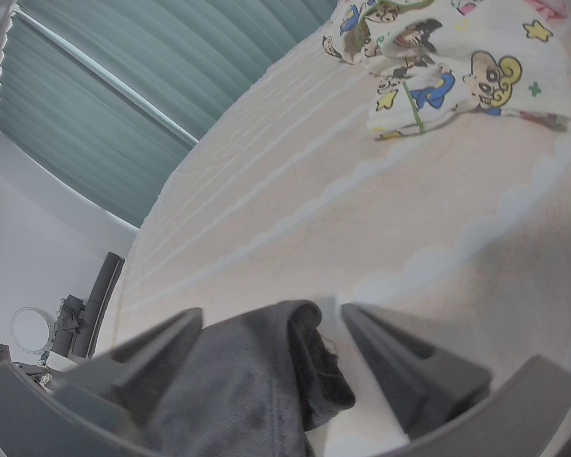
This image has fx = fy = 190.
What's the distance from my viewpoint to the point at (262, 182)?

0.227 meters.

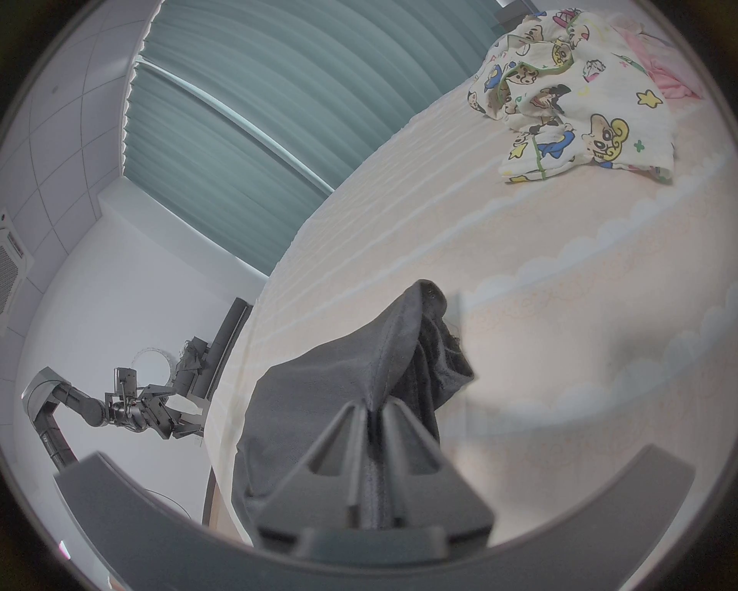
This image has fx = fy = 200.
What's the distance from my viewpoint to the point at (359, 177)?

0.747 meters.

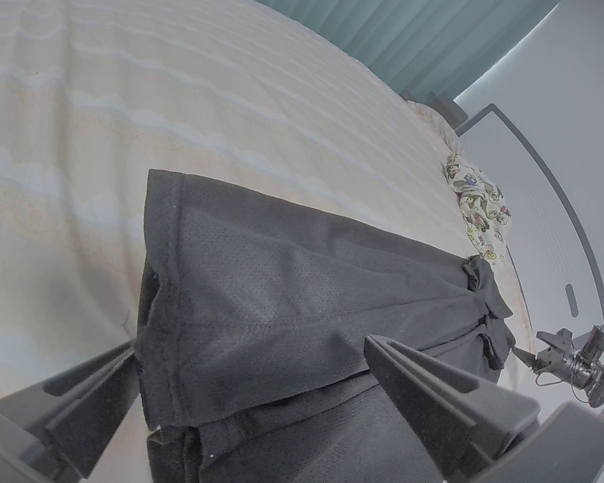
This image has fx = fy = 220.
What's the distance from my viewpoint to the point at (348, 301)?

0.153 meters.

